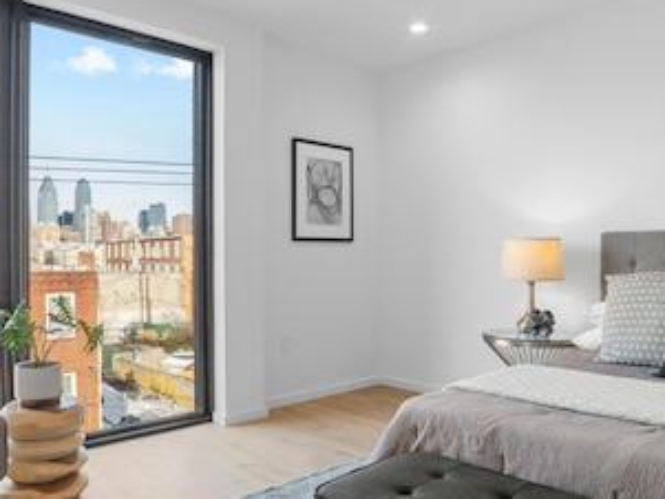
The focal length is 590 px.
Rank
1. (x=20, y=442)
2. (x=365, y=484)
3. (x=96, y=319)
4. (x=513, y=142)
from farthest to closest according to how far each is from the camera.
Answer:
1. (x=513, y=142)
2. (x=96, y=319)
3. (x=20, y=442)
4. (x=365, y=484)

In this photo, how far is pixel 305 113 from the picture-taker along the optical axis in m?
4.50

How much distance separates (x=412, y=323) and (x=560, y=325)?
4.00 feet

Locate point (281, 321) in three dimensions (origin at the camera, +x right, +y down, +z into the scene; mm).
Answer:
(-378, 526, 4351)

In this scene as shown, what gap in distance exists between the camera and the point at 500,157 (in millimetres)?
4245

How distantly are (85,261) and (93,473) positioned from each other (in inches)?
45.4

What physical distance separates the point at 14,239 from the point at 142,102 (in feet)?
3.75

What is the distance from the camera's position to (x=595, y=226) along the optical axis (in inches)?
148

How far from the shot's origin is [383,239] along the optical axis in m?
5.03

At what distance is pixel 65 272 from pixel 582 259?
3129 millimetres

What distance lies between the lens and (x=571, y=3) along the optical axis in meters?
3.68

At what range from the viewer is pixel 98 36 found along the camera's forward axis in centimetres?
341

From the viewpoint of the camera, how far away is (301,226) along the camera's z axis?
14.6ft

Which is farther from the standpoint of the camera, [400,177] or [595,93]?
[400,177]

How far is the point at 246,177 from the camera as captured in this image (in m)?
3.90

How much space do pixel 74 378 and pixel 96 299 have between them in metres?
0.46

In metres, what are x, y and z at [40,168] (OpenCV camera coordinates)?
(-1.59, -0.44, 3.19)

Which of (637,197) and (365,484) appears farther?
(637,197)

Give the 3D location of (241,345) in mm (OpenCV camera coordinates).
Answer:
(-597, 628, 3878)

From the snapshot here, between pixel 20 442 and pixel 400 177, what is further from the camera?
pixel 400 177

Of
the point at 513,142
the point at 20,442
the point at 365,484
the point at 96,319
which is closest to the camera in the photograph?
the point at 365,484

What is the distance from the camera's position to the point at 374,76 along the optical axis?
16.5 ft

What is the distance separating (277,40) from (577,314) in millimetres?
2795
